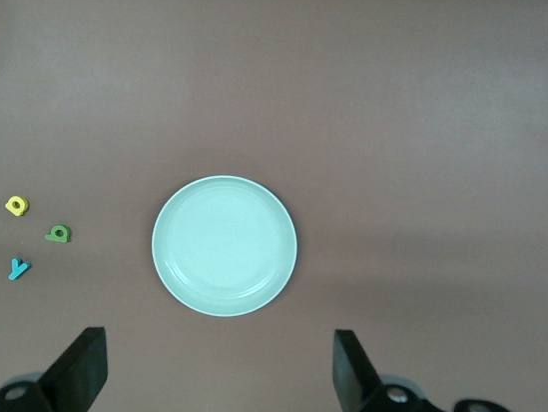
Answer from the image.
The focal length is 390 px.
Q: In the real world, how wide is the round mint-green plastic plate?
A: 19.9 cm.
